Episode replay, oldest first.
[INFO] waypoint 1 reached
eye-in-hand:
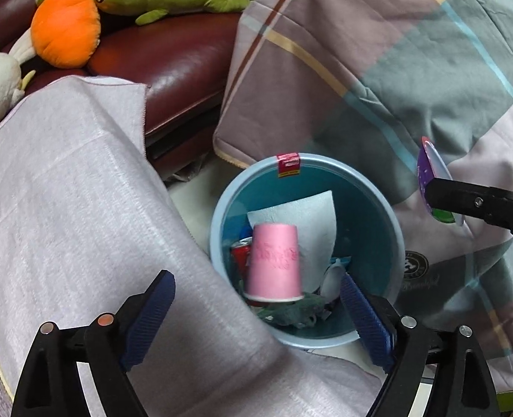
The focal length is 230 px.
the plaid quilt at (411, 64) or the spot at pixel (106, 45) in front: plaid quilt at (411, 64)
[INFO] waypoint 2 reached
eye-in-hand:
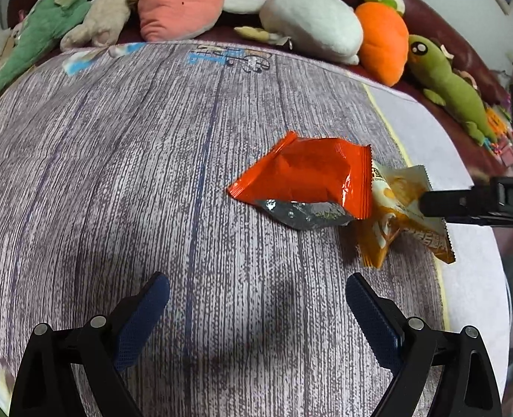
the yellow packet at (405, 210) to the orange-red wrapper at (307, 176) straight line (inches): 3.0
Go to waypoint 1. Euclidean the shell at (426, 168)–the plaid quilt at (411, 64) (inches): 6.2
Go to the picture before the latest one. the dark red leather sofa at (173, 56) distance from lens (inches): 15.7
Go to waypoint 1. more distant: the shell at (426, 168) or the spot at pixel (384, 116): spot at pixel (384, 116)
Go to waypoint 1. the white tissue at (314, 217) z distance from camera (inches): 11.0
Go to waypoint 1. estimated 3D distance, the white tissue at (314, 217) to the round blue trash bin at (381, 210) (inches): 3.6
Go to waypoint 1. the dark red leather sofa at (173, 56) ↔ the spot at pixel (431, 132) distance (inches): 19.5
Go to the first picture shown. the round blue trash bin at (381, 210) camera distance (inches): 10.5
